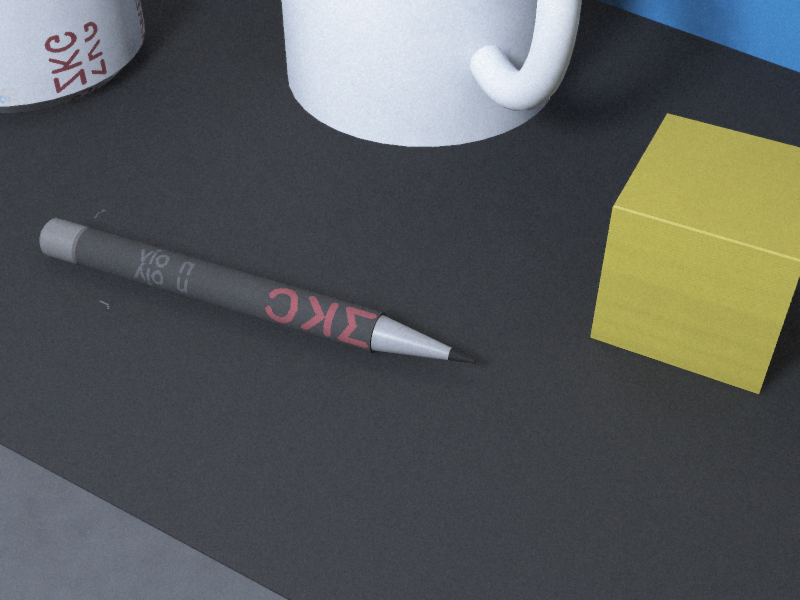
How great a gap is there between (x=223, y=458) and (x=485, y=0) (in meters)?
0.13

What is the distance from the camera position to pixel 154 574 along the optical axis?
1212 mm

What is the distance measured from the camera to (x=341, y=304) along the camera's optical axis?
238 mm

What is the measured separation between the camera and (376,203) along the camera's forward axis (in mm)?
280

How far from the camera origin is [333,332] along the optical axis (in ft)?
0.78

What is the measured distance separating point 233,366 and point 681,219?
0.331ft

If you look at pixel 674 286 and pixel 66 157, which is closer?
pixel 674 286

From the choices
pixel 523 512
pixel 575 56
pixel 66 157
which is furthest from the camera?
pixel 575 56

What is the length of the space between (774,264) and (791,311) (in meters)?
0.05

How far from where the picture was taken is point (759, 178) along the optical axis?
0.736 ft

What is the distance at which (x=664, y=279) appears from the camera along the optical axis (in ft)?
0.73

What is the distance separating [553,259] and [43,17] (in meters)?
0.15

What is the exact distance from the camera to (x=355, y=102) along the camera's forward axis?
295mm

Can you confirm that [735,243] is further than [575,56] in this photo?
No

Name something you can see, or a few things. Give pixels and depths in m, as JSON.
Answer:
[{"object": "pen", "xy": [239, 291], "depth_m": 0.243}]

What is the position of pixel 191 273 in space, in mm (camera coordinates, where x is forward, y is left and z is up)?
(247, 48, 6)

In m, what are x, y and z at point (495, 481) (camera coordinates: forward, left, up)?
(0.214, -0.019, -0.036)

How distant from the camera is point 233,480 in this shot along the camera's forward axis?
215 mm
